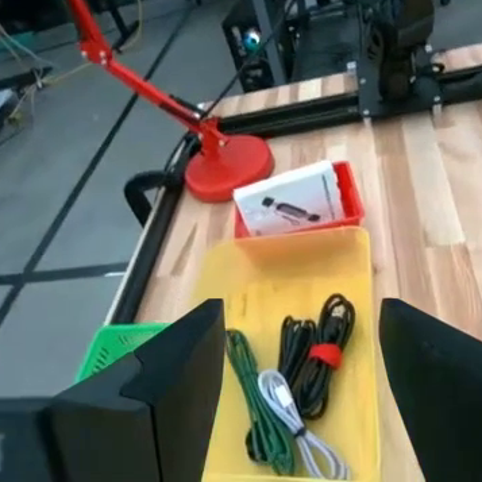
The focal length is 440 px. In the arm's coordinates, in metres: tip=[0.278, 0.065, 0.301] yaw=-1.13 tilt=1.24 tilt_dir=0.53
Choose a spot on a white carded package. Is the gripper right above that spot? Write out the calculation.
White carded package: pixel (288, 205)
Where the gripper would land: below the picture
Offset right in the picture ≈ -0.043 m
Offset up in the picture ≈ 0.354 m
Picture right, in the arm's axes = (cos(yaw), sin(yaw)) = (cos(-1.13), sin(-1.13)) = (0.427, -0.904)
Picture up, in the arm's axes = (-sin(yaw), cos(yaw)) = (0.904, 0.427)
Move = offset right * picture right + offset up * picture up = -0.043 * (0.427, -0.904) + 0.354 * (0.904, 0.427) = (0.302, 0.190) m
Goal = tip + move = (0.278, 0.065) + (0.302, 0.190) = (0.580, 0.255) m
Distance to move = sqrt(0.302^2 + 0.190^2) = 0.357 m
Lined up (within 0.02 m)? 0.357 >= 0.02, so no
